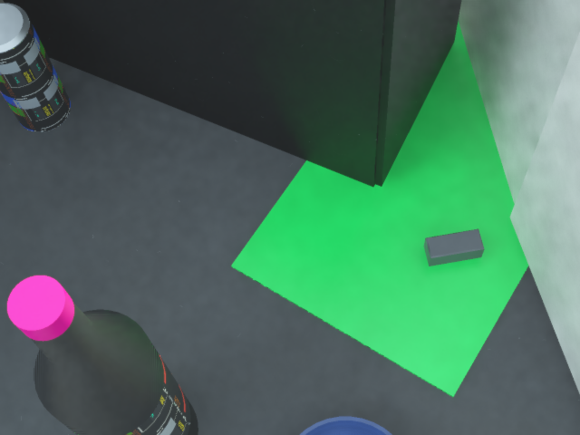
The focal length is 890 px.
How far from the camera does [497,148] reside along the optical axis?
81.6 cm

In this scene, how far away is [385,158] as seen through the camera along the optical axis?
0.769 m

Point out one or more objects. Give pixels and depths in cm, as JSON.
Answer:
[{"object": "can", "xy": [19, 66], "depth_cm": 76.3}, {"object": "bottle", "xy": [97, 367], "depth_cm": 51.3}, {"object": "block", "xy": [453, 247], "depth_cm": 75.6}]

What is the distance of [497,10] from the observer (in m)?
0.745

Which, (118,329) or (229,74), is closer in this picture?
(118,329)

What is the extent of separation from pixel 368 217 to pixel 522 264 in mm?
139

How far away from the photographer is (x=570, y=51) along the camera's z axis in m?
0.593

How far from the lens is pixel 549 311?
738 mm

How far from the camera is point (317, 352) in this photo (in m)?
0.746

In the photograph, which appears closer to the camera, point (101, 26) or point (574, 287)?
point (574, 287)

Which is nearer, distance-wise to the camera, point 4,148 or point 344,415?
point 344,415

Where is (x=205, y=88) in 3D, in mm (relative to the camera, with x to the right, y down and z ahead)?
(-76, -115, 795)

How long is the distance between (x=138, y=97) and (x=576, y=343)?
46.5 cm

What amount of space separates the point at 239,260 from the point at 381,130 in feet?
0.567

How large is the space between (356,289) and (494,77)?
225 mm

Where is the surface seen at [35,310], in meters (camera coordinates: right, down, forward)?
(-0.129, 0.047, 0.453)

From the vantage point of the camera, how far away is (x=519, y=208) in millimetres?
751

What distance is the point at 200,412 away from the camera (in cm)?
73.0
